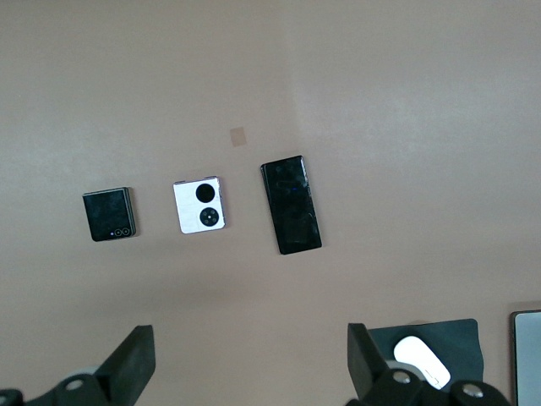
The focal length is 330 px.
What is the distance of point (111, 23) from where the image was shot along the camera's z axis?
52.4cm

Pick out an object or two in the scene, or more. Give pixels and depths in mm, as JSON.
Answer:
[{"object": "small lilac phone", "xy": [200, 206], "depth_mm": 538}, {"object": "long slim black phone", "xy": [291, 205], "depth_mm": 544}, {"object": "small squarish black phone", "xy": [109, 215], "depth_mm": 544}, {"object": "white mouse", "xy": [421, 360], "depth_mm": 547}]

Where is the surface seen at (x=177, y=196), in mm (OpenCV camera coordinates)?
(-158, -16, 538)

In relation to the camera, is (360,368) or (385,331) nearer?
(360,368)

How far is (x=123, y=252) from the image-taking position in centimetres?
56.0

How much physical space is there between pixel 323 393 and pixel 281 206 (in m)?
0.34

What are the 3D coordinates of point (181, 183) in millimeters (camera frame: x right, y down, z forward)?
(-151, -39, 538)

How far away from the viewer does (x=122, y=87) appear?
1.754ft

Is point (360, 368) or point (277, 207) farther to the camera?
point (277, 207)

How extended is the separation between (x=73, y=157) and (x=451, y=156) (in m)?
0.63

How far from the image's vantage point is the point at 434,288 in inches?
21.93

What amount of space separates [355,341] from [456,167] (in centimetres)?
50.4

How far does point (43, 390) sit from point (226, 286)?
38.3cm

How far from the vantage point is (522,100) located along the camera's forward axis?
20.79 inches

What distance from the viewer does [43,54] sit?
0.53 metres

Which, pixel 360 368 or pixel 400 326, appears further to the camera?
pixel 400 326

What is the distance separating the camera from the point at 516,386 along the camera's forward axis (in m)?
0.56

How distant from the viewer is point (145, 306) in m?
0.57
